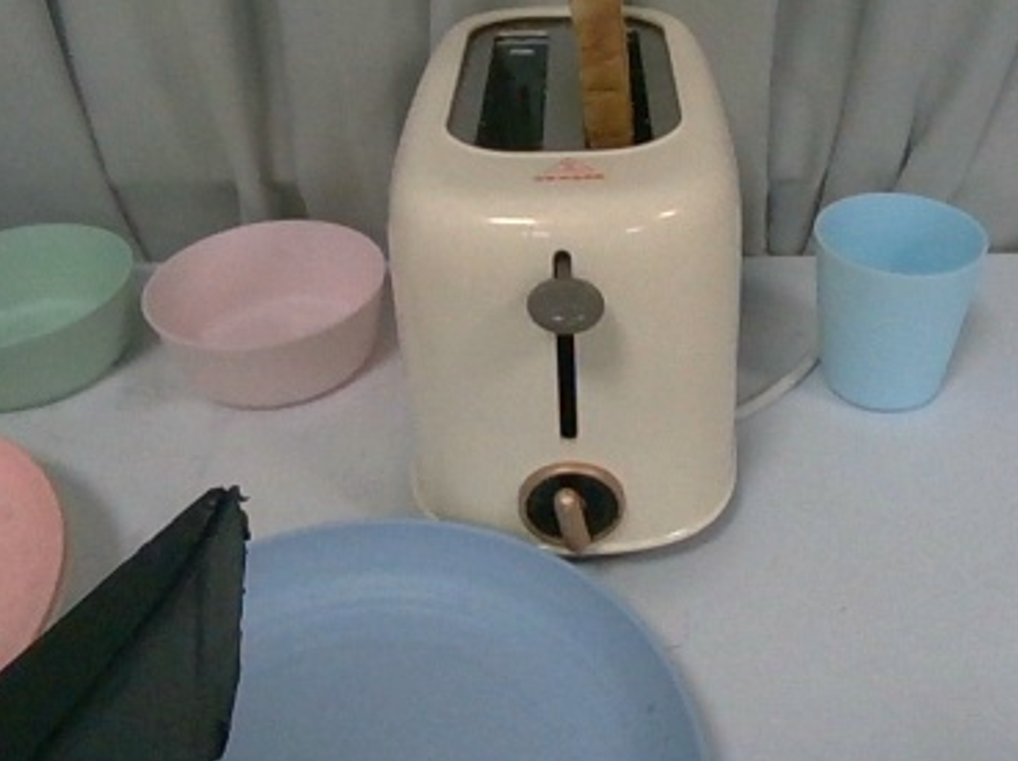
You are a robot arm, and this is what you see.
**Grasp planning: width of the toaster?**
0.120 metres wide.

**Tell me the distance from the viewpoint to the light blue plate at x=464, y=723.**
Close to 0.369 metres.

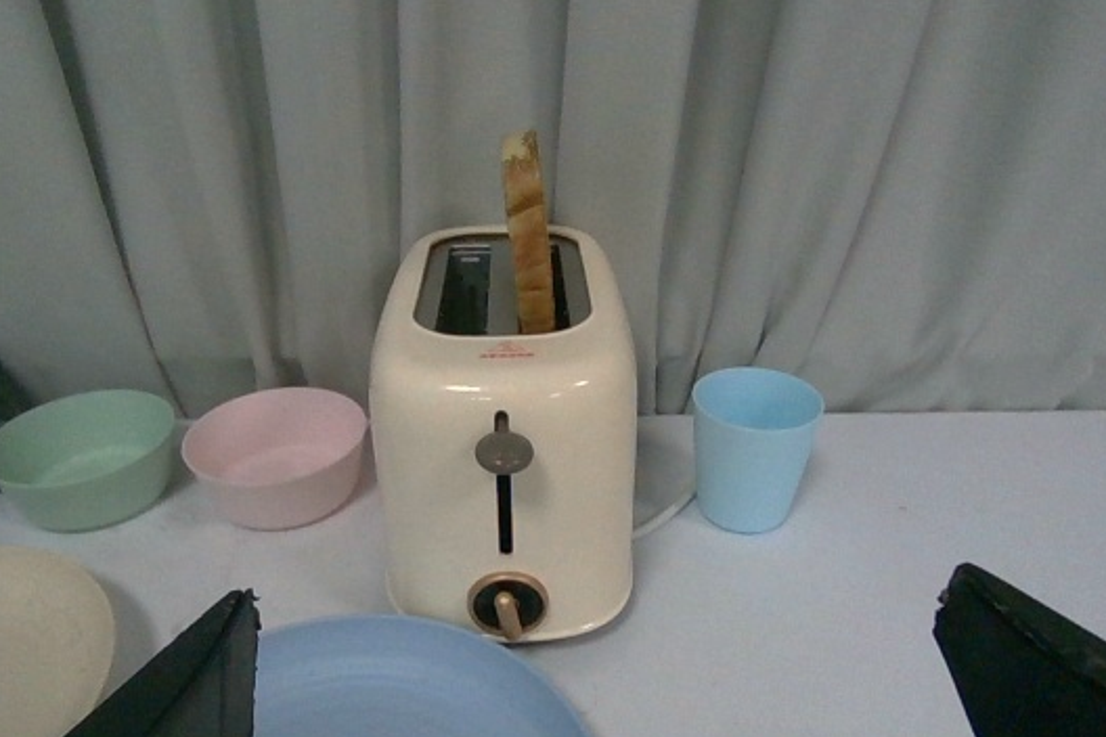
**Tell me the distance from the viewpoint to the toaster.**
Close to 0.358 metres.

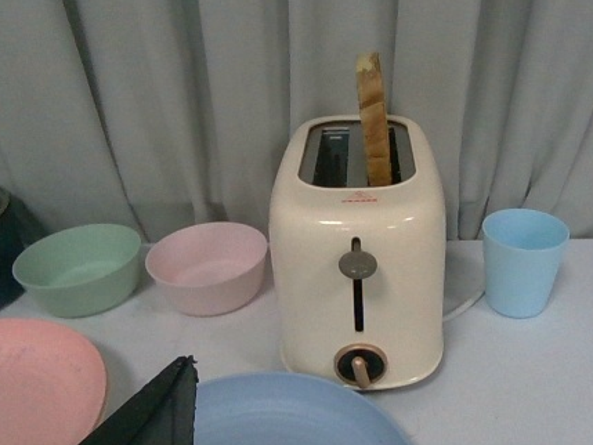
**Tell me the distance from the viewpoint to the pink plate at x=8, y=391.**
Close to 0.437 metres.

